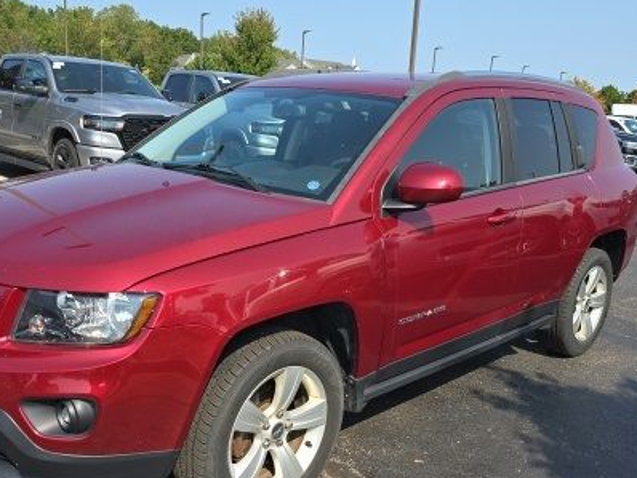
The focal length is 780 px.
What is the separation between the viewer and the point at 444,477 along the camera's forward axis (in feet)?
11.8

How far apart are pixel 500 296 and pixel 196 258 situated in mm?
2107

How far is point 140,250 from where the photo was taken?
2.67 metres

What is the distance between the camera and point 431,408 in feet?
14.3

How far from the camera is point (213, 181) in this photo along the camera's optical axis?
3.49m

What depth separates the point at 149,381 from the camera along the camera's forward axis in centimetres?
257

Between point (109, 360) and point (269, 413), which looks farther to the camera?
point (269, 413)

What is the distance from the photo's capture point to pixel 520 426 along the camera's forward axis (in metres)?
4.23

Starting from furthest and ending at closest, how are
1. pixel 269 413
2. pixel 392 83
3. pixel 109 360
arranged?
pixel 392 83 > pixel 269 413 > pixel 109 360

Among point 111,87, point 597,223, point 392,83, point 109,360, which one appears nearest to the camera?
point 109,360

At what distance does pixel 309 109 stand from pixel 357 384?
1.42 m

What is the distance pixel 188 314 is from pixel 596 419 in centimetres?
281

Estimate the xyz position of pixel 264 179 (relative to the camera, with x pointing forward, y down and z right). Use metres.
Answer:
(3.52, -0.27, -0.24)

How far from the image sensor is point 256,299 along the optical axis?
2.80 m

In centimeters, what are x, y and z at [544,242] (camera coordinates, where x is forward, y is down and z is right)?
(453, 2, 131)

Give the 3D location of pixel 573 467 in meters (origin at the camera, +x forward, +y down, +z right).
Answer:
(3.79, 1.12, 1.25)

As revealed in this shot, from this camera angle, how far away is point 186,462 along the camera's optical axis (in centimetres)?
280

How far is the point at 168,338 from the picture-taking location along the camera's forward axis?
2575 millimetres

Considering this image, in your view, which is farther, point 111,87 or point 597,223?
point 111,87

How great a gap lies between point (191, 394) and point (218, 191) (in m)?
0.99

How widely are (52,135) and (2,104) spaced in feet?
5.90

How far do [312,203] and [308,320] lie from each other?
49 cm

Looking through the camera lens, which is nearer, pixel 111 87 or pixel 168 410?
pixel 168 410
